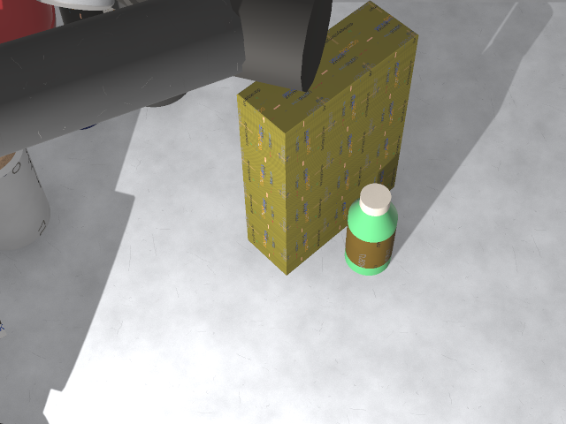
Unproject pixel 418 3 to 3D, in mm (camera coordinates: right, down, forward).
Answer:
(175, -269, 1201)

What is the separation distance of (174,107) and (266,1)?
24.59 inches

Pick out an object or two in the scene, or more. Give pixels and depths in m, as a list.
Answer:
- box (325,136): 0.837 m

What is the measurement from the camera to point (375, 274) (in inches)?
38.68

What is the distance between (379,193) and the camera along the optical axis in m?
0.90

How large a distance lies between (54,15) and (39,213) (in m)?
0.26

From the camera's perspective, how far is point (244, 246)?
39.51 inches

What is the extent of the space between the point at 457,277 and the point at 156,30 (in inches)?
22.91

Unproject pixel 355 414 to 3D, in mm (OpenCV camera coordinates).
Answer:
(71, 196, 899)

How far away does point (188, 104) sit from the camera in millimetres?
1113

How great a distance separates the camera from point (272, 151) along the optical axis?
81.9 cm

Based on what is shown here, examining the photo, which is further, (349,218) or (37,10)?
(37,10)

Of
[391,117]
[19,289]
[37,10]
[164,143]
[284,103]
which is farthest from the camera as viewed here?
[37,10]

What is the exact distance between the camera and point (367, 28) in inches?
33.26

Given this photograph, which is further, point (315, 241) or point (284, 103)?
point (315, 241)

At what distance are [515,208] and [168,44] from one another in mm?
636

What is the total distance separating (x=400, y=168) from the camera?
1059 millimetres

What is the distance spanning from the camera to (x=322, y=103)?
79.7 centimetres
